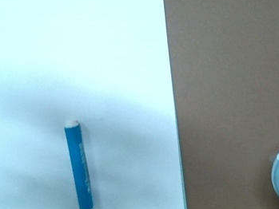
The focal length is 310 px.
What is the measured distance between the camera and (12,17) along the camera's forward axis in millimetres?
308

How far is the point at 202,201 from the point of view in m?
0.35

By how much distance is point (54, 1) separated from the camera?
311mm

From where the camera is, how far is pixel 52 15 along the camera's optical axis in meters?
0.31

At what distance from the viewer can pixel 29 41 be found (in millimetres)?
312

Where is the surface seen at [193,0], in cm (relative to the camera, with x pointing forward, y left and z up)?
(32.7, -5.3, 10.4)

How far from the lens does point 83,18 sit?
1.036 feet

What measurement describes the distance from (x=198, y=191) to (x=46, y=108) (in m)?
0.19

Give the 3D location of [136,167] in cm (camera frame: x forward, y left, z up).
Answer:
(33.5, 0.3, -6.9)

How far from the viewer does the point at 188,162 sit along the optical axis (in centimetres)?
34.3

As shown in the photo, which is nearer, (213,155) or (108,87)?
(108,87)

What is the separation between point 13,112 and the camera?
31.6cm

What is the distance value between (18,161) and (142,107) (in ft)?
0.48

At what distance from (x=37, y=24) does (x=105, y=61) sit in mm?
79

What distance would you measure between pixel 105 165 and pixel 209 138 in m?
0.12
